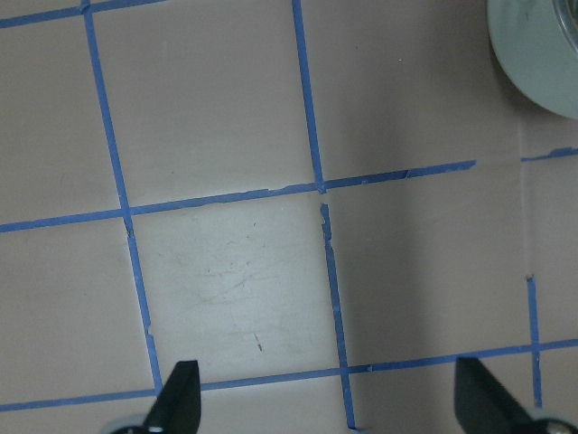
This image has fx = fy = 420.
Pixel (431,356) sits 20.8 inches from the camera.
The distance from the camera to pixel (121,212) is 20.1 inches.
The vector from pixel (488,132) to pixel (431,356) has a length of 11.1 inches.
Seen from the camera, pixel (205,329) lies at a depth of 20.9 inches.
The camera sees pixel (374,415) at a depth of 21.3 inches.
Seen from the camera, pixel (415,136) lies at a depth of 19.3 inches.
